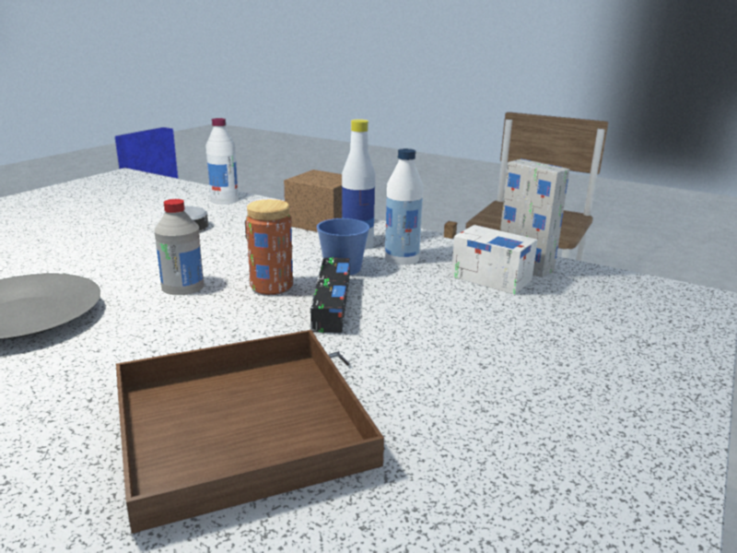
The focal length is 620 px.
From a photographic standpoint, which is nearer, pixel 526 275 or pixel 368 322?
pixel 368 322

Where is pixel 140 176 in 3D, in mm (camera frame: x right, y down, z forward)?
(-589, -258, 1595)

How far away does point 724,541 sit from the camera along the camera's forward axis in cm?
160.2

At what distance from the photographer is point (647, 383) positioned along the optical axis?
754 millimetres

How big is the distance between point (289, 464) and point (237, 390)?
179 millimetres

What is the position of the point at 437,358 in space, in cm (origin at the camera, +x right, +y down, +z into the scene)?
(8.9, 10.5, 79.9)

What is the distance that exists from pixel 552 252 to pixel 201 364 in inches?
24.05

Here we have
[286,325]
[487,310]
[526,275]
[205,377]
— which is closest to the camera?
[205,377]

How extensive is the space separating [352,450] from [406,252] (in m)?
0.539

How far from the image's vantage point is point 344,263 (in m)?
0.987

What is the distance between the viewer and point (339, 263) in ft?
3.235

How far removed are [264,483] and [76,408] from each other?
0.263 meters

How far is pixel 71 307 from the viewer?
897 mm

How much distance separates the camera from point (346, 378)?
0.751 meters

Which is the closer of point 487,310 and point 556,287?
point 487,310

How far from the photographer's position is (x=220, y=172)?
1358mm

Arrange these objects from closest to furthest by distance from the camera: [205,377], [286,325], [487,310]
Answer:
1. [205,377]
2. [286,325]
3. [487,310]

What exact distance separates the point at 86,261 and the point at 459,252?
2.100 feet

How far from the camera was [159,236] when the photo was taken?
0.919 meters

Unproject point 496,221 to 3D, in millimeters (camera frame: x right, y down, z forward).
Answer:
(519, -223, 2516)

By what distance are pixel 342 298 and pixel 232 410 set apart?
24.8 centimetres

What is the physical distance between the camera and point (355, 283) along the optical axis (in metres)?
1.009

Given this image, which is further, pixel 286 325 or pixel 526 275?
pixel 526 275
